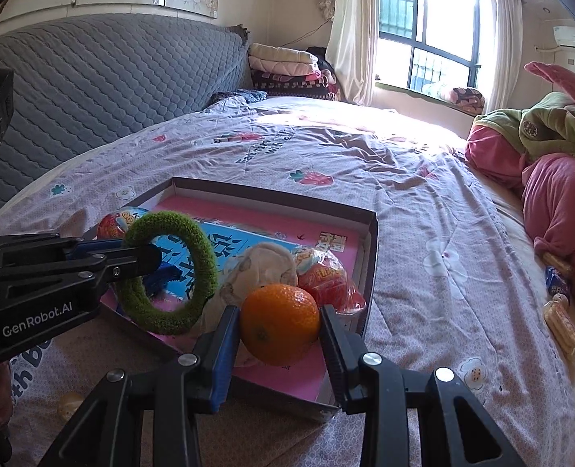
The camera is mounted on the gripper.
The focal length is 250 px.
1. checking depth order, the surface at [310, 73] or the surface at [132, 101] nearer the camera?
surface at [132, 101]
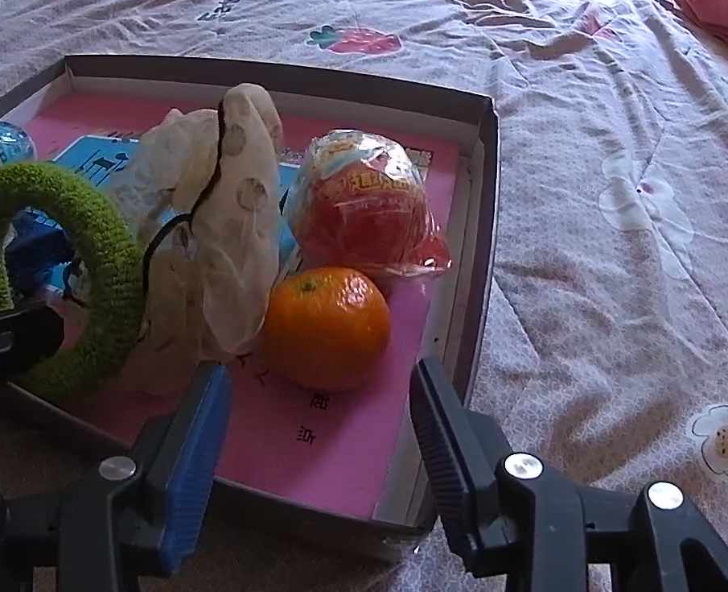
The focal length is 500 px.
2. checking depth order, the surface at [459, 324] or the surface at [7, 182] nearer the camera?
surface at [7, 182]
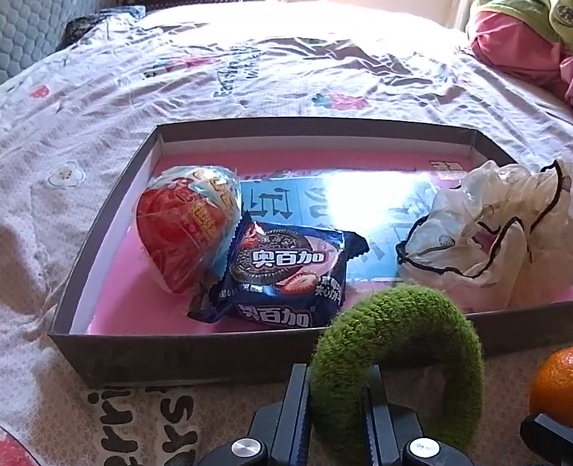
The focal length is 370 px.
3. checking depth order, the surface at [435, 112] or the surface at [215, 344] nearer the camera?
surface at [215, 344]
